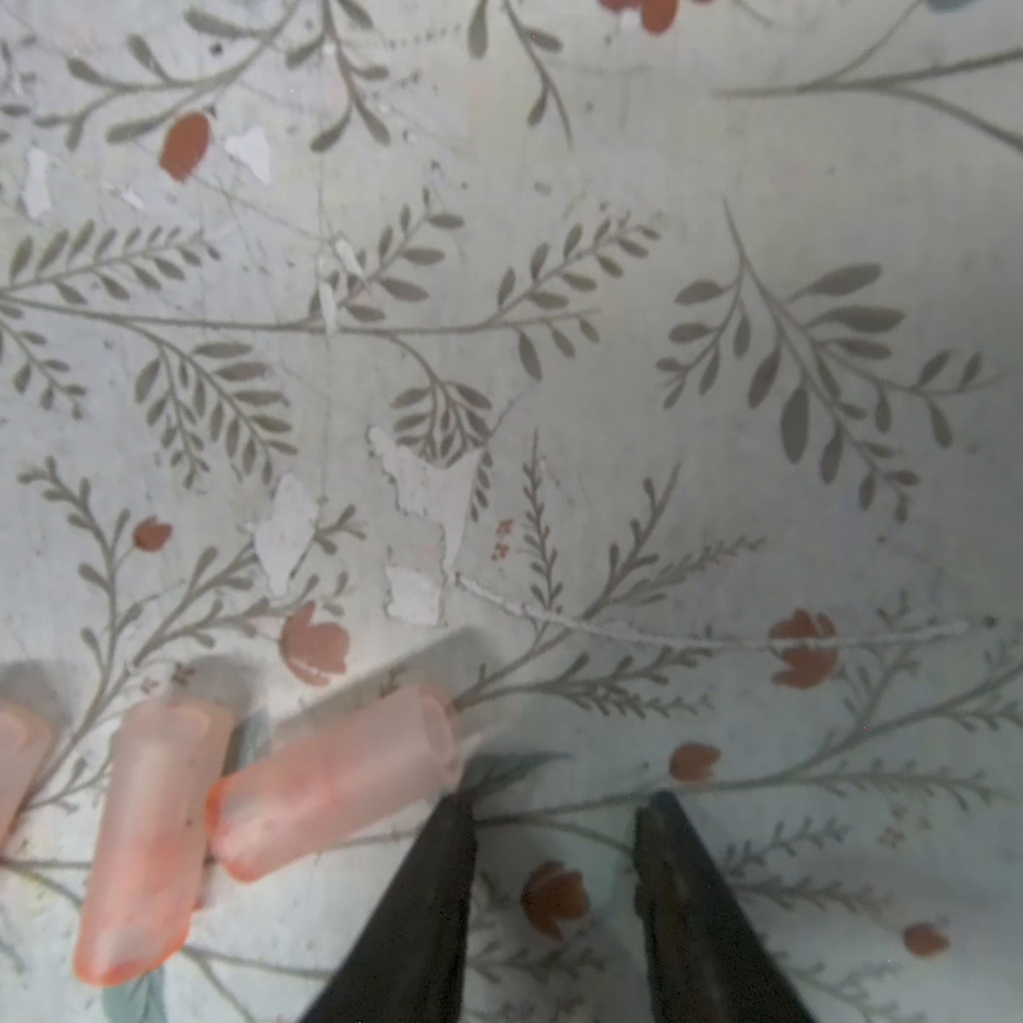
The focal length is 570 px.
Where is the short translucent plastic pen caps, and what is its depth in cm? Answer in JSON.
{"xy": [338, 785], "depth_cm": 9.2}
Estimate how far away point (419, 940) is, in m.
0.06
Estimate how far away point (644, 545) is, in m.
0.09
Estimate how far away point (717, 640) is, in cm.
9.4
